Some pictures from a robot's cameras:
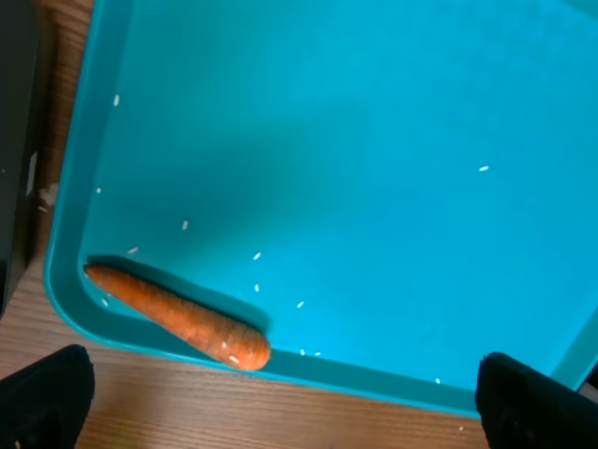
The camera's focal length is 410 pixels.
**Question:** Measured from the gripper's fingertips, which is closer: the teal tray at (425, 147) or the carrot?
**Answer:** the carrot

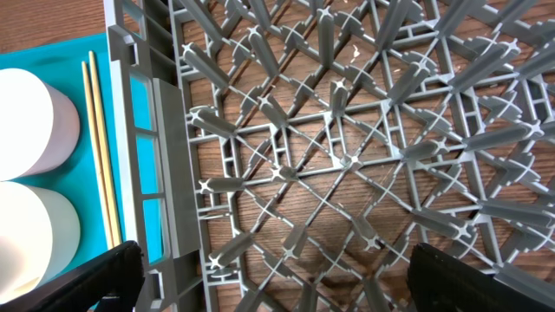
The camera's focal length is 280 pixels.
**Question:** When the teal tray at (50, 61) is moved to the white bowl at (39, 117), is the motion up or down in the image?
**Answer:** down

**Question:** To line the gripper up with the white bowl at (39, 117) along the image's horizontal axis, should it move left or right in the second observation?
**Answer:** left

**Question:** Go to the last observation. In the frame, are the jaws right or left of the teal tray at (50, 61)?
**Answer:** right

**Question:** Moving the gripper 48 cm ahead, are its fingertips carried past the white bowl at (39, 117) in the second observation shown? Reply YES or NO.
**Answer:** YES

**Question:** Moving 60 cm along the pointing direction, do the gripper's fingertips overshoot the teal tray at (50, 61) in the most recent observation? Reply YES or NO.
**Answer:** YES

